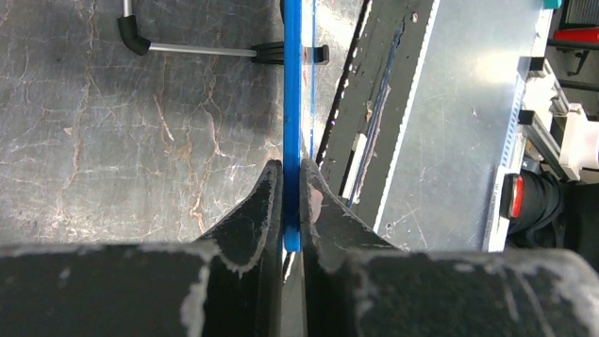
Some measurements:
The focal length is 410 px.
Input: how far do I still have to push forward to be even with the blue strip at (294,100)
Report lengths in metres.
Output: Counting only the direction the gripper points, the blue strip at (294,100) is ahead of the jaw tips by 0.007 metres.
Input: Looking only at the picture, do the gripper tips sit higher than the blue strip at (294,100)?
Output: No.
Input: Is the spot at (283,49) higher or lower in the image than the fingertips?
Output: In the image, the spot at (283,49) appears higher than the fingertips.
